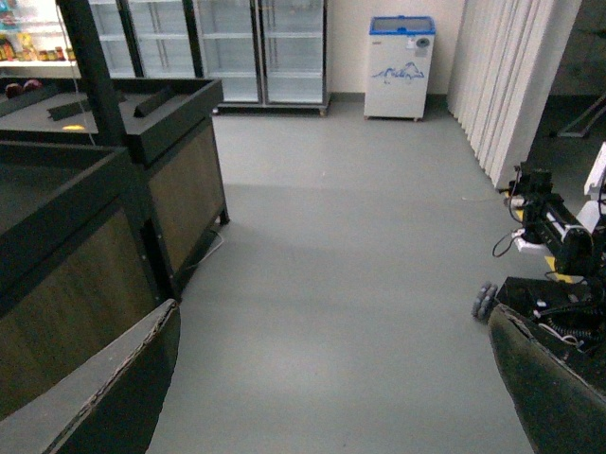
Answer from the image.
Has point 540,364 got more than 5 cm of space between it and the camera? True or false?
True

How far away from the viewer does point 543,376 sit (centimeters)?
Around 8.0 cm

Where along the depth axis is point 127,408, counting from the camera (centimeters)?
Around 7.5 cm

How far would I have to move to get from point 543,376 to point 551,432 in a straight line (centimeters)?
Around 1.1 cm

